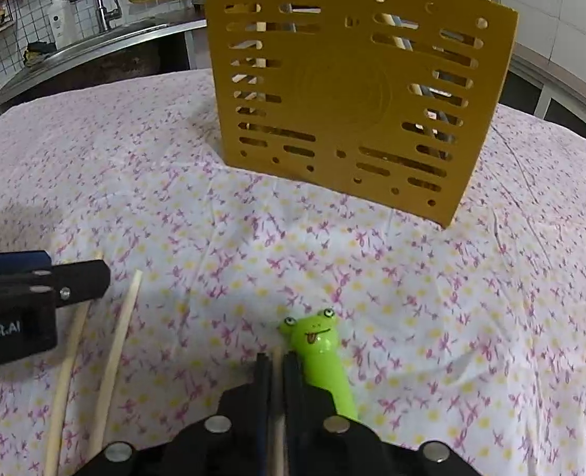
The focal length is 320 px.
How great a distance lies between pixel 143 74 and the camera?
813 millimetres

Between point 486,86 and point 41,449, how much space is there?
0.257 m

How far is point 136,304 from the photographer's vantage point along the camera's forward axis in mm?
136

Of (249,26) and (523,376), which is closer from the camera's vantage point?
(523,376)

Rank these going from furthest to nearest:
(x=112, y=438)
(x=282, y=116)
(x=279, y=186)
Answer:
1. (x=279, y=186)
2. (x=282, y=116)
3. (x=112, y=438)

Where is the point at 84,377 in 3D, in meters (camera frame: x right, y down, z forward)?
(-0.092, 0.059, 0.111)

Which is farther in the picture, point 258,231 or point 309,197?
point 309,197

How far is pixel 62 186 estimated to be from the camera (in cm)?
20.1

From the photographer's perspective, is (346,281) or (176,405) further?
(346,281)

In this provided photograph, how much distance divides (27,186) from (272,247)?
0.736 feet

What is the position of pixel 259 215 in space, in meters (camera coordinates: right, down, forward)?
(-0.018, -0.012, 0.179)

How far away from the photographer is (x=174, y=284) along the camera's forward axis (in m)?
0.145

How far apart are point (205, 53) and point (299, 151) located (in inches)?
32.50

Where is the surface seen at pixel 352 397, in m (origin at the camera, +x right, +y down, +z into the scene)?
(0.023, 0.058, 0.107)

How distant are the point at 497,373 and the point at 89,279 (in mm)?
193

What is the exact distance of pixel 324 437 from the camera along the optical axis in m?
0.069

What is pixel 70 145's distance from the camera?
243mm

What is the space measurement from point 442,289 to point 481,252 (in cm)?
4.2

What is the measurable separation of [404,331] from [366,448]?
0.256 ft

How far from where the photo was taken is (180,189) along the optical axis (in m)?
0.194

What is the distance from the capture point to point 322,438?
2.72 inches

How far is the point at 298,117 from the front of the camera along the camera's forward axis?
0.171 meters

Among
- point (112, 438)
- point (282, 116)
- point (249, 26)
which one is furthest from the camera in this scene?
point (282, 116)
